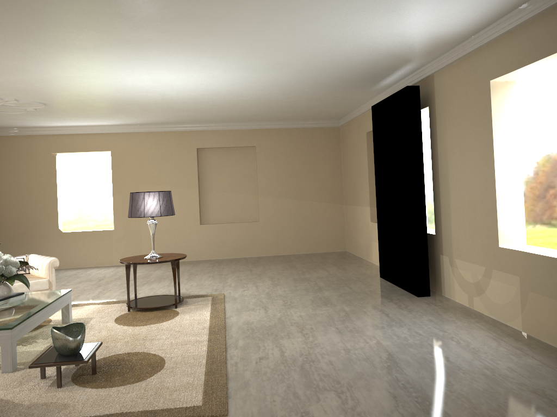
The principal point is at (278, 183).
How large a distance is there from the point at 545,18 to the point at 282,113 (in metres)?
4.81

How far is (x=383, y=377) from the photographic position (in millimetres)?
2858

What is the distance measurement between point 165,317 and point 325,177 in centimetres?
477

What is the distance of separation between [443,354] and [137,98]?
4.54 metres

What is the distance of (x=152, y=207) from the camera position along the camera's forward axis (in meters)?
4.77

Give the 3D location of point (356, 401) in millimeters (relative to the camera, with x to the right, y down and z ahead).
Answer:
(414, 1164, 2557)

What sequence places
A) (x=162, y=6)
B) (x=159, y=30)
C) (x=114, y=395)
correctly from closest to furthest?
(x=114, y=395), (x=162, y=6), (x=159, y=30)

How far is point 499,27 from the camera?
364 centimetres

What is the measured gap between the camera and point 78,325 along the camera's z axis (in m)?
3.19

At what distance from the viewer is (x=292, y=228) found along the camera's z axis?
28.0ft

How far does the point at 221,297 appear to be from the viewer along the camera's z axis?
205 inches

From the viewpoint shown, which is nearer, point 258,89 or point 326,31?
point 326,31

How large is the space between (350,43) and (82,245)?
6025 mm

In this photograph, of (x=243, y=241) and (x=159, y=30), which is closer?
(x=159, y=30)

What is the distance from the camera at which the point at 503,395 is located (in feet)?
8.38

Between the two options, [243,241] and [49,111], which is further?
[243,241]

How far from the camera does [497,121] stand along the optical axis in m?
3.87

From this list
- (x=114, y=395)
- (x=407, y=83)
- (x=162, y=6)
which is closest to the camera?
(x=114, y=395)

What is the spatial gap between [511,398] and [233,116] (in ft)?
19.7

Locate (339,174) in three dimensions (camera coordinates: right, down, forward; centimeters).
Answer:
(109, -15, 864)

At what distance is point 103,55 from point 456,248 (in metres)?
3.64

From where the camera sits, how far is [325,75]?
5231mm

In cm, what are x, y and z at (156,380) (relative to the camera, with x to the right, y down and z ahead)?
(-74, 121, 293)
